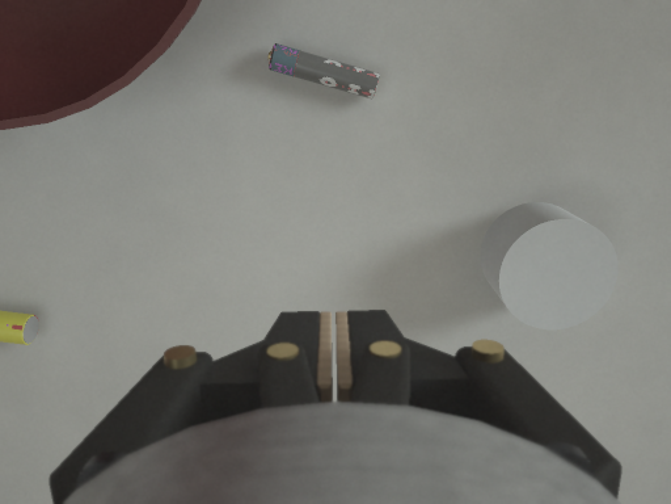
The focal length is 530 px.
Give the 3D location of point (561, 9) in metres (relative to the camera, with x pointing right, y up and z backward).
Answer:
(0.090, 0.097, -0.213)

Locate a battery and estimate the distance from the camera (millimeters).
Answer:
(323, 71), 211 millimeters

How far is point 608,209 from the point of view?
0.775ft

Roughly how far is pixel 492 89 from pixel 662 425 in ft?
0.625

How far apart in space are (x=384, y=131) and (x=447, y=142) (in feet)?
0.090

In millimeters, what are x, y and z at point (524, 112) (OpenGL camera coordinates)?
(80, 59, -225)

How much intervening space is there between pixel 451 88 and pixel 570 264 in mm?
87

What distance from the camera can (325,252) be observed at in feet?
0.802

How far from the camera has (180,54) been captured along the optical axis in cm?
22.0

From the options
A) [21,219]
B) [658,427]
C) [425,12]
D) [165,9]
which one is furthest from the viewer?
[658,427]

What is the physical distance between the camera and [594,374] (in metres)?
0.261

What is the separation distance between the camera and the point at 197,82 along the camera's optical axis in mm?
223

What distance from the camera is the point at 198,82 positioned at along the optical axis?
0.223m

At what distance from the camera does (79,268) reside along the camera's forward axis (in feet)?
0.817

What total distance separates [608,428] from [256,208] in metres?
0.208

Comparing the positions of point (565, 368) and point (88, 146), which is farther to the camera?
point (565, 368)

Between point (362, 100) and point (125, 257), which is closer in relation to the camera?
point (362, 100)

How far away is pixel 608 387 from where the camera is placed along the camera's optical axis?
0.263 m
